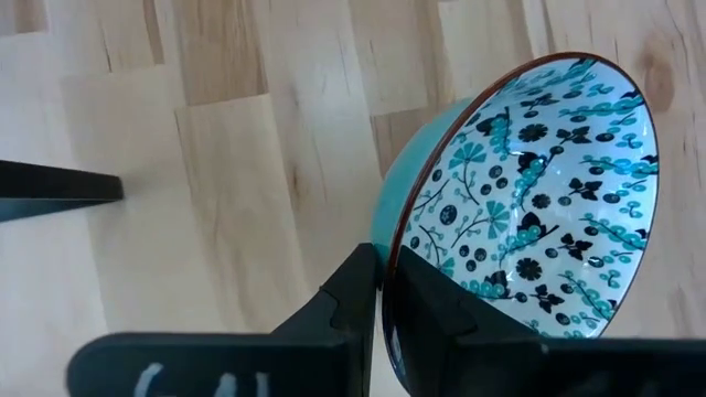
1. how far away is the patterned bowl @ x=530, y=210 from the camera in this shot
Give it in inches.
5.7 in
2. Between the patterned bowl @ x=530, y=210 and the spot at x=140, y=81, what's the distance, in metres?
0.168 m
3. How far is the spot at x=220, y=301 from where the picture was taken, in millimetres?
149 mm
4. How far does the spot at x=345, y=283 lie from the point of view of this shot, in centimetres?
7.7 cm
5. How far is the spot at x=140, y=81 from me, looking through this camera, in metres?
0.146 m
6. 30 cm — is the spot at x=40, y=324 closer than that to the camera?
yep
